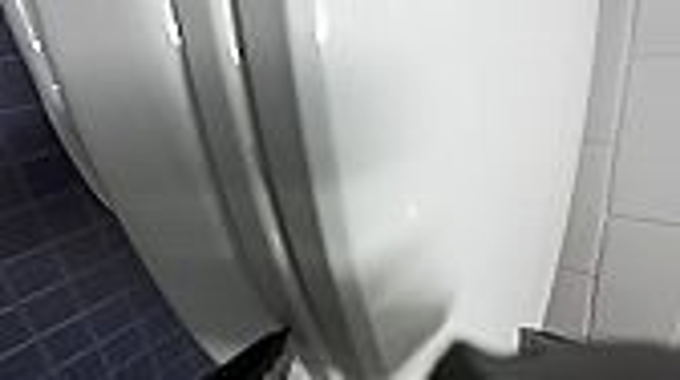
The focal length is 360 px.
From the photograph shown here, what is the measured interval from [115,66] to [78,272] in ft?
1.565

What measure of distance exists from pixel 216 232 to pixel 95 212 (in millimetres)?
459

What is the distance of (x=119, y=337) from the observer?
20.41 inches

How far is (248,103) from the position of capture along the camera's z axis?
94mm

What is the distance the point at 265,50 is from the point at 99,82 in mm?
62

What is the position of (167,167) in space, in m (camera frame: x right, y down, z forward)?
(-0.053, -0.010, 0.115)

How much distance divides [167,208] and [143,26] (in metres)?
0.057

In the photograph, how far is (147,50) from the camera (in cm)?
9.9

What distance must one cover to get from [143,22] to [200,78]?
0.021 m

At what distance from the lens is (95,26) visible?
10.3cm

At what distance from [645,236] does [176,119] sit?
444 mm

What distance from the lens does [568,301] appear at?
16.94 inches

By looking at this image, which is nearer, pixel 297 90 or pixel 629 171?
pixel 297 90

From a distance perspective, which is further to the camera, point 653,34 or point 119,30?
point 653,34

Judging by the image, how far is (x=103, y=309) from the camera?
19.67 inches

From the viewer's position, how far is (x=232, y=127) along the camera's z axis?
97 mm

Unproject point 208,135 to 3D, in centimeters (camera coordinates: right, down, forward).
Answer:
(-3.6, -1.9, 10.3)

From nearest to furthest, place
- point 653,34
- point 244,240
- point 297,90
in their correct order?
point 297,90 < point 244,240 < point 653,34

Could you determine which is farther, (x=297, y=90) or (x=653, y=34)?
(x=653, y=34)

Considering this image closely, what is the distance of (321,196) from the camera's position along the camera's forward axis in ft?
0.324

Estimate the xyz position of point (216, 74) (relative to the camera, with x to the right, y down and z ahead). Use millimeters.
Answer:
(-30, -32, 93)

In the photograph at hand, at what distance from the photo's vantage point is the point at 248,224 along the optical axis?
11.0cm

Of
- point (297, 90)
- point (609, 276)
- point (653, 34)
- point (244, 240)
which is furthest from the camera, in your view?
point (609, 276)
